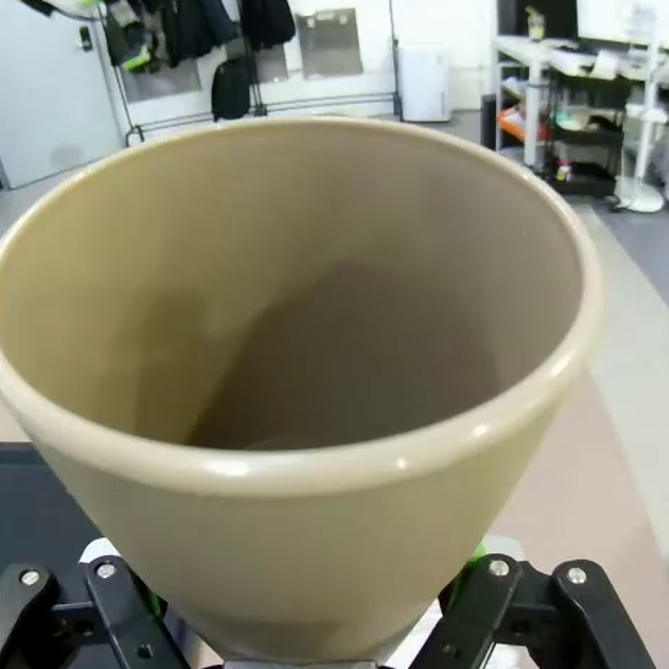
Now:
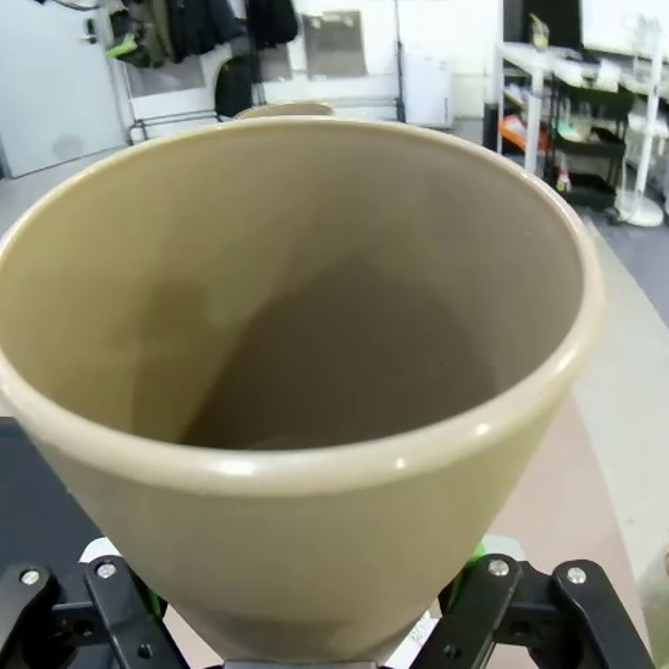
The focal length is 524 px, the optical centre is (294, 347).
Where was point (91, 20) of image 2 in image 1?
[85, 28]
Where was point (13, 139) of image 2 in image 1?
[11, 150]
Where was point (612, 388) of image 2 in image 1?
[621, 377]
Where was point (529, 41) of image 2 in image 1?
[525, 33]
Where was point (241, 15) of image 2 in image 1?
[236, 17]
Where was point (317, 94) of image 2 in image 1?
[314, 93]
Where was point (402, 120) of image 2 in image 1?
[400, 115]
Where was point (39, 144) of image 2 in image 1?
[37, 154]
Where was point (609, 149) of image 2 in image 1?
[608, 137]
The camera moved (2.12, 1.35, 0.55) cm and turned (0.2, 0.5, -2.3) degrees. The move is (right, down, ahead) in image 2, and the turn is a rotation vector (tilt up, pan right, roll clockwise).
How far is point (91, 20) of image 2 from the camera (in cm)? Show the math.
Match in image 1: (85, 28)
Lens distortion: too large to triangulate
Depth by eye ~ 301.4 cm
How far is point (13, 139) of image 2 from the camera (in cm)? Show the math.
Match in image 1: (11, 150)
Lens distortion: too large to triangulate
Depth by eye ~ 350.8 cm
